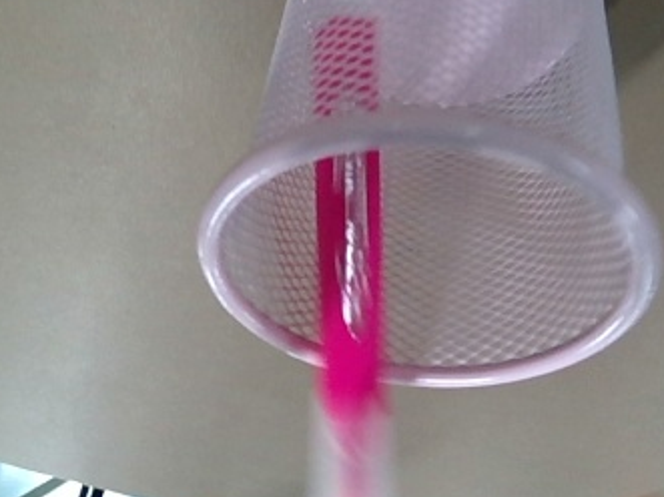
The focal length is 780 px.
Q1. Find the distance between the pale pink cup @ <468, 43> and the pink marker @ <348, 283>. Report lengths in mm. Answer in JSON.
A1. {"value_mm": 57}

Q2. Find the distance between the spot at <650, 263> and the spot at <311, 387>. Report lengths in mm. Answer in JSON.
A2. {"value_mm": 292}

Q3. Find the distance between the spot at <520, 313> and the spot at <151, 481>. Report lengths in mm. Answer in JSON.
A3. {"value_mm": 509}

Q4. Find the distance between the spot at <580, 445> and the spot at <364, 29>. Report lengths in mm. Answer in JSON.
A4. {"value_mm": 376}

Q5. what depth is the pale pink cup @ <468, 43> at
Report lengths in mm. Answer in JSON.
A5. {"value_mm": 135}

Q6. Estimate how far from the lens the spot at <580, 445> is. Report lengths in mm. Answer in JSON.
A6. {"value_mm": 455}

